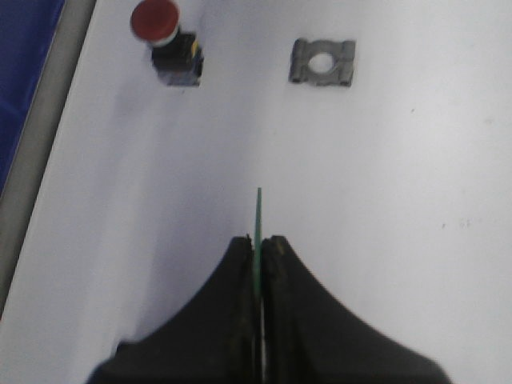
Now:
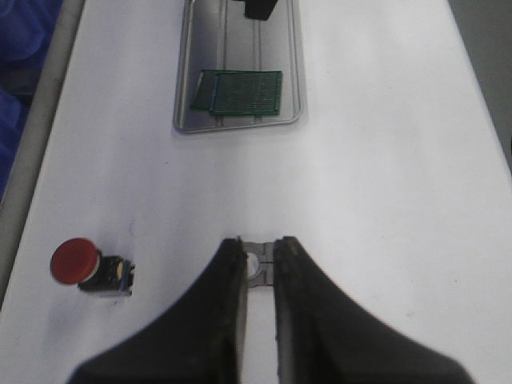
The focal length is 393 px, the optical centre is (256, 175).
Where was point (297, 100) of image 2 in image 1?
out of view
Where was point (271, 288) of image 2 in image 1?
[345, 88]
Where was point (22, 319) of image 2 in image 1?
[91, 98]
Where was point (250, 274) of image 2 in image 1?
[323, 72]
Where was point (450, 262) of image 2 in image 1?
out of view
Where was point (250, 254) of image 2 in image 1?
[325, 53]
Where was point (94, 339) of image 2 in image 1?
[162, 120]
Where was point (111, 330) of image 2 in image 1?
[179, 113]
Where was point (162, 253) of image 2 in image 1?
[231, 48]
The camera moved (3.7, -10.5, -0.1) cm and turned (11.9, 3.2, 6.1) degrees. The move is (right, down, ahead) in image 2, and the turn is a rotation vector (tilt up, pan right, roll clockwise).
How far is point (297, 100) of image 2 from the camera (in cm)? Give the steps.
In image 1: out of view, so can't triangulate
Estimated depth: about 42.2 cm
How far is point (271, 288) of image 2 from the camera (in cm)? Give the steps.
In image 1: (345, 88)
Lens distortion: small
Corrected for the turn = (345, 88) rotated by (-11.9, -3.2, -6.1) degrees = (315, 164)
Disparity in y = 164 - 288 = -124 px
Pixels from centre = 164 - 175 = -11 px
Depth = (focal length * move down - pixels from centre * move ahead) / disparity = (393 * (-10.5) - (-11) * (-0.1)) / (-124) = (-4126.5 - 1.1) / (-124) = -4127.6 / (-124) = 33.3 cm
